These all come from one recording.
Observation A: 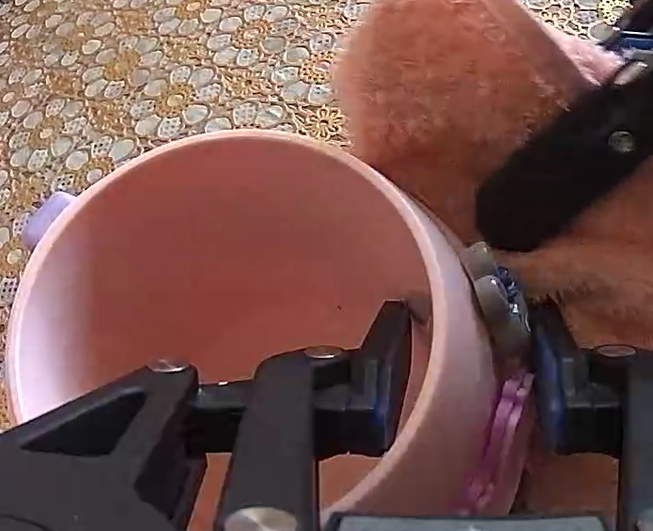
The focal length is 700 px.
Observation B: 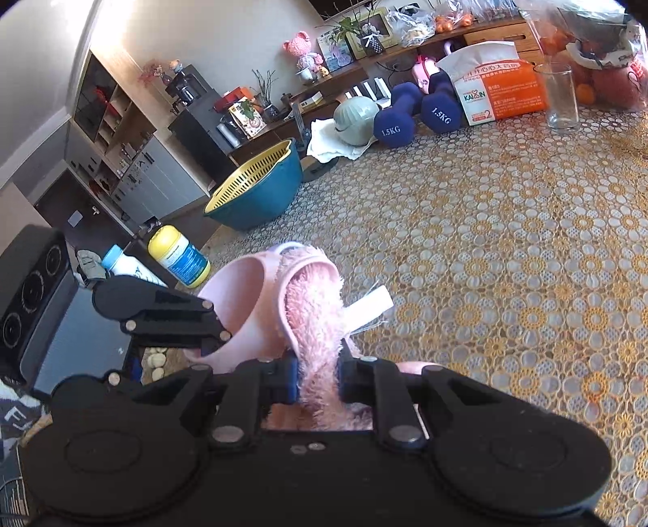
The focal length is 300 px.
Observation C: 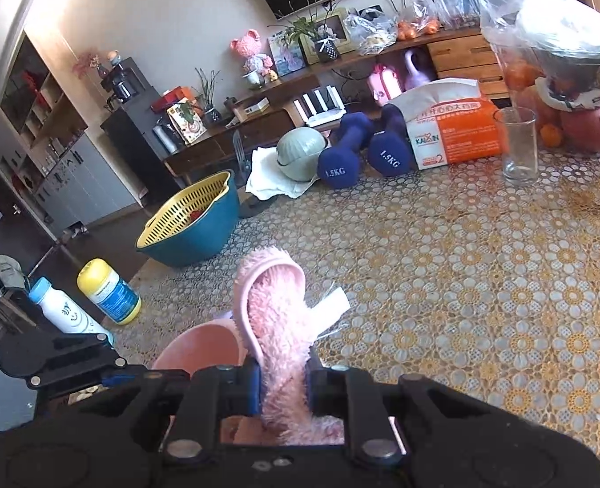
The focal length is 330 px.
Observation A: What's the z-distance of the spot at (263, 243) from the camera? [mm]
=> 158
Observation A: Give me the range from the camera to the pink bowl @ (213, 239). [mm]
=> 157
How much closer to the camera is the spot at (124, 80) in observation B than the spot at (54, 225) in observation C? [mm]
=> 1914
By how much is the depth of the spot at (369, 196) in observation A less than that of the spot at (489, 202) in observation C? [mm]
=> 191
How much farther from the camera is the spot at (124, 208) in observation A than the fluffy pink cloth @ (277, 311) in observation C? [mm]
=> 25
